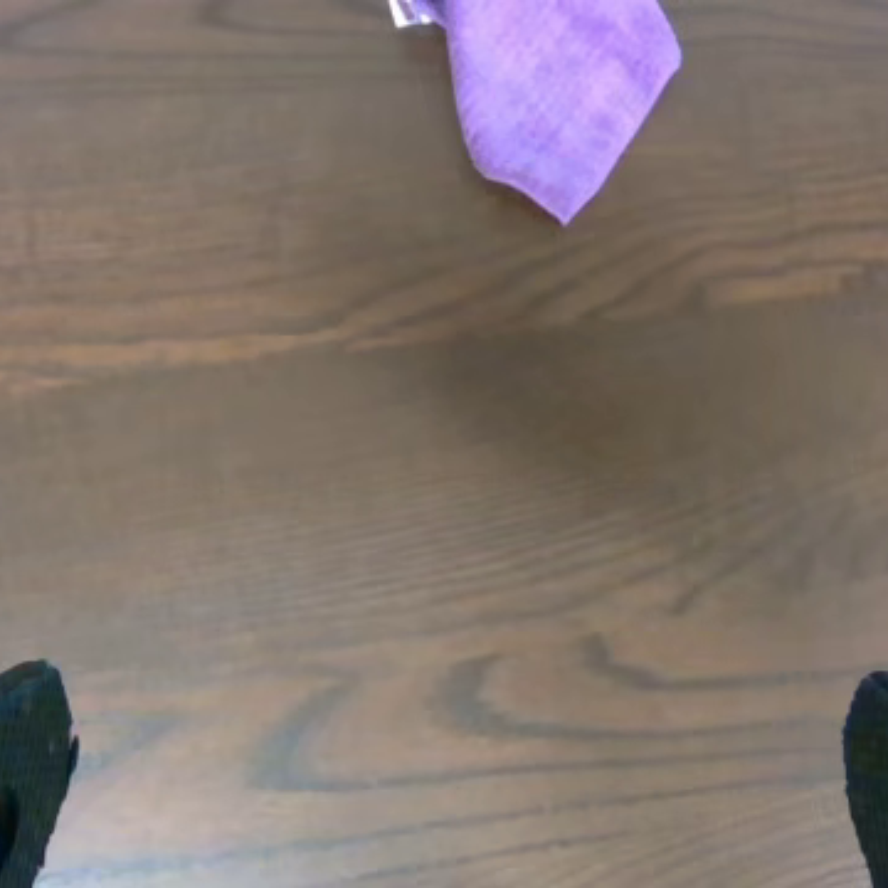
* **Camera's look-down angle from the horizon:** 69°
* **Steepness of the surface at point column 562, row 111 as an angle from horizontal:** 6°
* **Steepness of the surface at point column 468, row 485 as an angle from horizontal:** 0°
